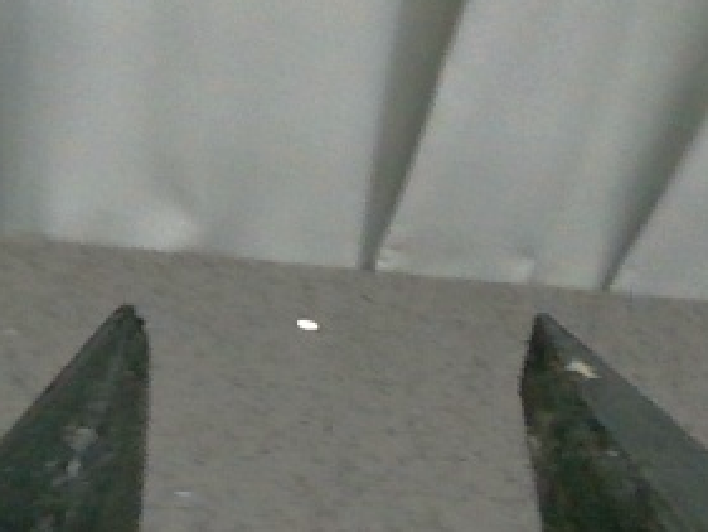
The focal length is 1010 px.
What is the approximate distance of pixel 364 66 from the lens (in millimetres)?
452

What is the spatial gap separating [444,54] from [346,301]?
0.14 m

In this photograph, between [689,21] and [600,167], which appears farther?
[600,167]

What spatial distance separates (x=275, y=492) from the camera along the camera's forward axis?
1.381 ft

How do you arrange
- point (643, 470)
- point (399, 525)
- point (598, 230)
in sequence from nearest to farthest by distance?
point (643, 470), point (399, 525), point (598, 230)

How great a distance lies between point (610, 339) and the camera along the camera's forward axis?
533mm

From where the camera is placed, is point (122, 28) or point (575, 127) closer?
point (122, 28)

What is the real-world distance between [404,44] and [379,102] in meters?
0.03

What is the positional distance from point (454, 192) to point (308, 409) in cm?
13.0

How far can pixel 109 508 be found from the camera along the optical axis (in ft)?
0.27

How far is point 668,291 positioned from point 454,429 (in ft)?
0.55

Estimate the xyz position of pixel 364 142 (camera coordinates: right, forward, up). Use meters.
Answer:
(0.004, 0.481, 0.059)

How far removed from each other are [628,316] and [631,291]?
1.8 cm

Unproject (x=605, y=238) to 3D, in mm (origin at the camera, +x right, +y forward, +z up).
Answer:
(129, 541, 16)

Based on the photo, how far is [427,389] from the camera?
481mm

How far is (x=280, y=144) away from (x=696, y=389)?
234 millimetres

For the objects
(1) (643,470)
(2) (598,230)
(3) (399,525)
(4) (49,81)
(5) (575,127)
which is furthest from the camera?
(2) (598,230)

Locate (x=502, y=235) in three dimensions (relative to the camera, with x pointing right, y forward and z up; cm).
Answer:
(7.5, 52.8, 1.6)

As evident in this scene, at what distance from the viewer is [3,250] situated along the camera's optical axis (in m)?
0.50

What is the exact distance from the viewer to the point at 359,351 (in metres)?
0.49

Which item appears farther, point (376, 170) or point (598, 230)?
point (598, 230)

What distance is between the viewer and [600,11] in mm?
451

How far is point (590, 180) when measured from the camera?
517 millimetres
